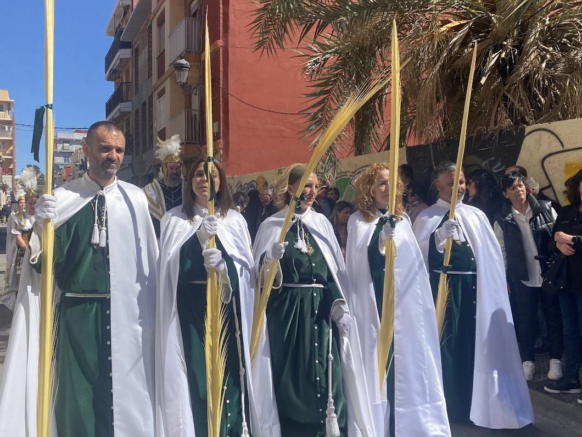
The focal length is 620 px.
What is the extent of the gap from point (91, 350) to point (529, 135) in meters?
5.06

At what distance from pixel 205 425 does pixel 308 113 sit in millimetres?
6016

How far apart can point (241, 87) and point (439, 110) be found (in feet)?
30.6

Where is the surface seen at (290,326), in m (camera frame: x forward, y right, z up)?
(3.79, 0.00, -0.66)

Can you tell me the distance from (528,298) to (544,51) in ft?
10.6

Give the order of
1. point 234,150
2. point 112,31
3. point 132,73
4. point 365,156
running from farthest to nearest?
point 112,31 → point 132,73 → point 234,150 → point 365,156

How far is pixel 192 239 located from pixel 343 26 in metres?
5.14

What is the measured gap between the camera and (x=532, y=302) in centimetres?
549

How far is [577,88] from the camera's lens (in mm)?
6811

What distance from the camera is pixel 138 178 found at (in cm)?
2816

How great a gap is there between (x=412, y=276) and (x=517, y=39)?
4508 millimetres

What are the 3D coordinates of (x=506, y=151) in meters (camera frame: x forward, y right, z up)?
(6.81, 2.37, 0.74)

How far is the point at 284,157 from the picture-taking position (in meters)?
17.1

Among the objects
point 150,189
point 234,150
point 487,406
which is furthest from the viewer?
point 234,150

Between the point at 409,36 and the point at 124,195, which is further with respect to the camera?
the point at 409,36

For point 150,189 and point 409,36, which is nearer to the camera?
point 150,189

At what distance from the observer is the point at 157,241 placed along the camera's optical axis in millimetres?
3736

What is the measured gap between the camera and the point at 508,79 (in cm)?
736

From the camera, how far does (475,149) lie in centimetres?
722

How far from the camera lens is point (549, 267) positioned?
4.83 meters

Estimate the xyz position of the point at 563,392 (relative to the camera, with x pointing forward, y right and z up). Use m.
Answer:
(4.95, 2.20, -1.41)

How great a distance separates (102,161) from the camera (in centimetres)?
339

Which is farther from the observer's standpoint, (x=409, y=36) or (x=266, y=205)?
(x=266, y=205)
